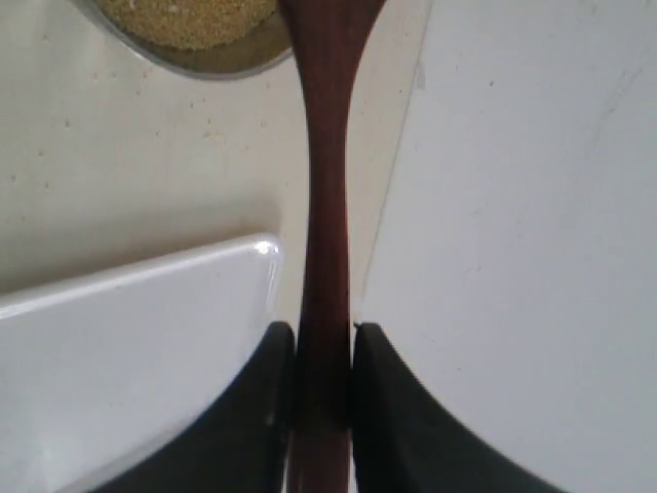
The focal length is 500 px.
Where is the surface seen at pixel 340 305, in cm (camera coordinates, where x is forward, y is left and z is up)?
(10.2, -0.3, -1.6)

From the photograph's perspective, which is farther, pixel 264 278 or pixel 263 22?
pixel 264 278

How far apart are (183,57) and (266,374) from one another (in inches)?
6.20

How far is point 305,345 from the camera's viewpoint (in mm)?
102

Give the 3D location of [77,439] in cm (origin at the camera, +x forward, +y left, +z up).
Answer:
(32.9, 16.0, -13.8)

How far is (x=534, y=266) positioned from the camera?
1.282 feet

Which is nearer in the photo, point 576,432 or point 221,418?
point 221,418

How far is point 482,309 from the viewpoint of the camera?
1.425 feet

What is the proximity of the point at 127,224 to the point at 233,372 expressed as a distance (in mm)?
191

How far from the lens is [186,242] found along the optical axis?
320mm

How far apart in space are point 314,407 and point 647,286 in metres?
0.32

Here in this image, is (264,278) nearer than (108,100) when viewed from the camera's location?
No

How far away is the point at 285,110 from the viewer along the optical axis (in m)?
0.33

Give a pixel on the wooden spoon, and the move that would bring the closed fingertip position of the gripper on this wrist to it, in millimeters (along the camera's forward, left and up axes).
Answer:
(326,185), offset (-17, -1, 40)

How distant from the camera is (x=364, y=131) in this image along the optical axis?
40.6cm

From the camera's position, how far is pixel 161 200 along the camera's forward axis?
292 mm

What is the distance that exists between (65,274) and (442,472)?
25.5 centimetres

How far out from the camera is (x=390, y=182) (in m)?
0.47
